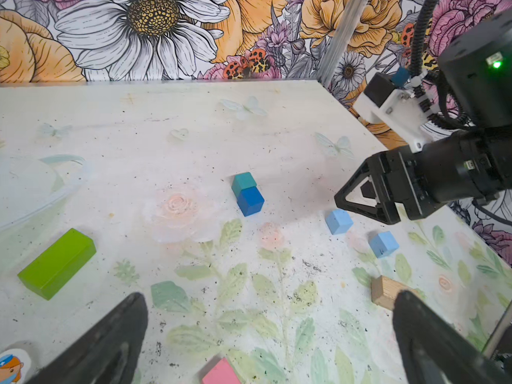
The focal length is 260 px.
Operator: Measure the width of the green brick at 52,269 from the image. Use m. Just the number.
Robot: 0.038
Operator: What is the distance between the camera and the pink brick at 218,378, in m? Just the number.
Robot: 0.259
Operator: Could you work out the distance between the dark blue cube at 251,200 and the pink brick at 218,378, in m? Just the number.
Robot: 0.210
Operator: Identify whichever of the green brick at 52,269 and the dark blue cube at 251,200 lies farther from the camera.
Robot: dark blue cube
